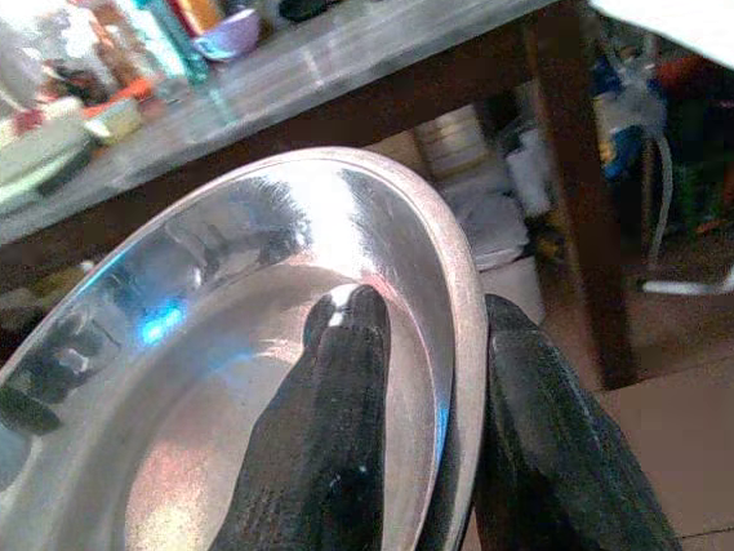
Could you figure out which of the surface at (256, 41) and the surface at (395, 223) is farther away?
A) the surface at (395, 223)
B) the surface at (256, 41)
B)
Can you tell me whether the surface at (187, 398) or the surface at (236, 76) is closer to the camera?
A) the surface at (187, 398)
B) the surface at (236, 76)
A)
Work out how far the surface at (58, 21) is from the camera's viewpoint.
A) 574 millimetres
B) 1162 millimetres
C) 284 millimetres
D) 140 millimetres
B)
